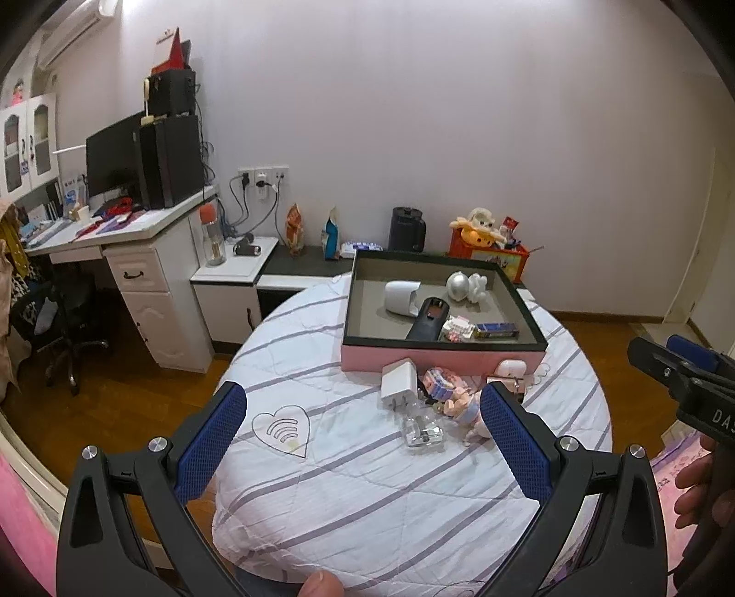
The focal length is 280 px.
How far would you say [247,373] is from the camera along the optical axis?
0.335 metres

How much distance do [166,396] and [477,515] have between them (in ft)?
4.328

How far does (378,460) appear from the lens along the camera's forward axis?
0.256 m

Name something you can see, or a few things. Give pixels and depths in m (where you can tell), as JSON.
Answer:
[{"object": "clear case", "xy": [422, 432]}, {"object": "black remote", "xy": [426, 319], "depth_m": 0.417}, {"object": "pink box", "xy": [440, 359], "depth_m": 0.336}, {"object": "office chair", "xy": [69, 322]}, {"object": "white cup", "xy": [400, 297], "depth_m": 0.425}, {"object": "white charger", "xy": [397, 384], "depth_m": 0.309}]

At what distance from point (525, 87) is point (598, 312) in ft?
5.433

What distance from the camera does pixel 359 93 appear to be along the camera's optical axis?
36.88 inches

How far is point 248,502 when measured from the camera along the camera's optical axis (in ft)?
0.679

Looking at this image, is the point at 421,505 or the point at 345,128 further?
the point at 345,128

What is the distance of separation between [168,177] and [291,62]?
68.4 cm

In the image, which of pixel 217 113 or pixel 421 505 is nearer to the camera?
pixel 421 505

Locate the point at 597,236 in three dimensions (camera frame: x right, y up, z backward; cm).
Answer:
(143.5, 39.6, -123.4)

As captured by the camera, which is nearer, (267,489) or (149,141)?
(267,489)

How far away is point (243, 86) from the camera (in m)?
0.886

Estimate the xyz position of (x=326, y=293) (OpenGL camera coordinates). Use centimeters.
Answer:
(-5.8, 1.6, -49.0)

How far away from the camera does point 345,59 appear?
0.839m

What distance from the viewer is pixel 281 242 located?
4.375 ft

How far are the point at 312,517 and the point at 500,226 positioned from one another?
141.0cm

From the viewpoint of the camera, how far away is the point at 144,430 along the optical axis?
0.859 meters
